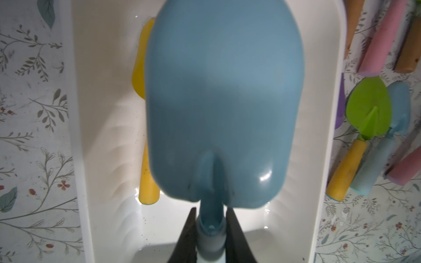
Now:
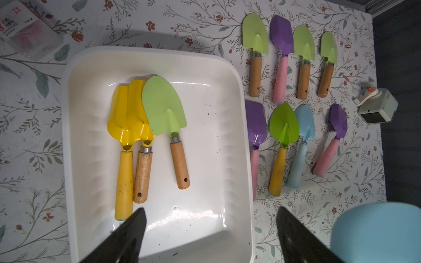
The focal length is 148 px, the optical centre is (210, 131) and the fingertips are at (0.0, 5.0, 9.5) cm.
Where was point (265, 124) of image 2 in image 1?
[345, 104]
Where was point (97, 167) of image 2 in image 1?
[119, 134]
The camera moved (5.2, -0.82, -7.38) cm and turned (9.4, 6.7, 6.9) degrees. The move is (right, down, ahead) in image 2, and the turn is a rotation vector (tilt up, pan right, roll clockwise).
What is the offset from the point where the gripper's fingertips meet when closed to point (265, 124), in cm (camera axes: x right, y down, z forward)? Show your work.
Same point in image 1: (345, 104)
Lens distortion: small
Corrected for the turn = (345, 104) rotated by (-9.4, -6.7, -6.9) degrees = (311, 117)
Parallax in x = 311 - 265 = 46 px
Pixels from centre = 311 - 210 = 101 px
Depth = (focal length * move right - pixels from centre * move ahead) / parallax = (148 * 5.2 - 101 * (-7.38)) / 46 = (769.6 - (-745.38)) / 46 = 1514.98 / 46 = 32.9 cm
Right of the camera ≈ 12.2 cm
Down from the camera ≈ -1.4 cm
From the fingertips = (right, down, depth) - fingertips = (12.2, -1.4, 32.9) - (0.0, 5.0, 9.5) = (12.2, -6.4, 23.4) cm
Between the fingers? no
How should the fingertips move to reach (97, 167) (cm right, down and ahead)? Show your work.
Same point in image 1: (119, 134)
Lens distortion: small
Corrected for the turn = (119, 134) rotated by (-9.4, -6.7, -6.9) degrees = (93, 173)
Parallax in y = 173 - 167 = 6 px, too small to triangulate
Depth by eye ≈ 22.6 cm
Right of the camera ≈ -17.2 cm
Down from the camera ≈ 5.2 cm
From the fingertips = (right, down, depth) - fingertips = (-17.2, 5.2, 22.6) - (0.0, 5.0, 9.5) = (-17.2, 0.2, 13.1) cm
Between the fingers? no
